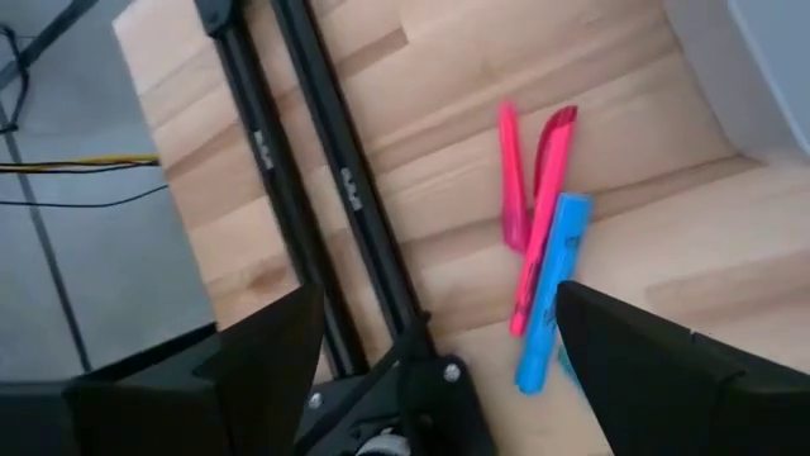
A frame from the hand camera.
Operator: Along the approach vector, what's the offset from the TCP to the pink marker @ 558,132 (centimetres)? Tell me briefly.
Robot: The gripper's remaining advance to be level with the pink marker @ 558,132 is 13.7 cm.
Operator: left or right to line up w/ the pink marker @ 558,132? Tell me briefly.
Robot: To grasp the pink marker @ 558,132, the jaws have to slide right.
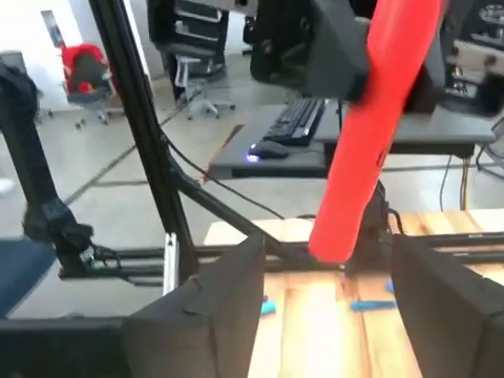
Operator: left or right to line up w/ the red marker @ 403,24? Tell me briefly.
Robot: To grasp the red marker @ 403,24, the jaws have to slide right.
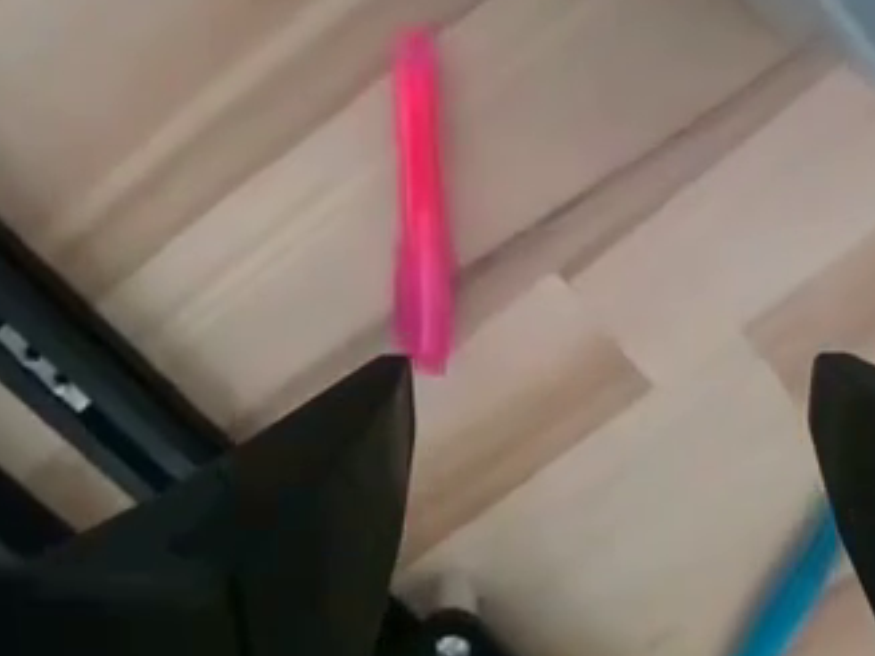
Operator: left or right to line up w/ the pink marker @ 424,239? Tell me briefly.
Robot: To grasp the pink marker @ 424,239, the jaws have to slide left.
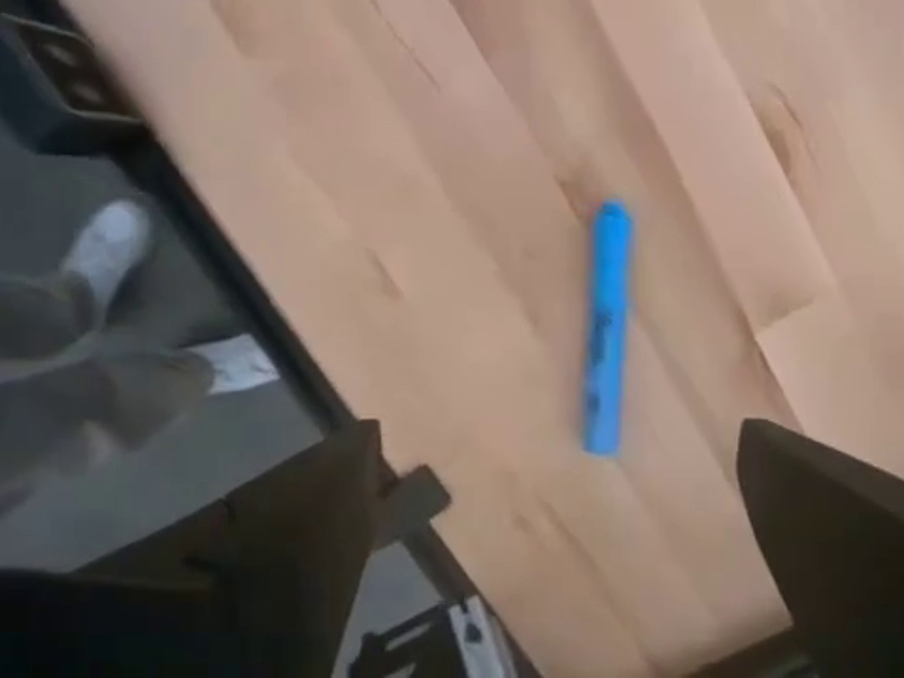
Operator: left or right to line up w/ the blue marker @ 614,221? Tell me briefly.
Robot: To grasp the blue marker @ 614,221, the jaws have to slide right.
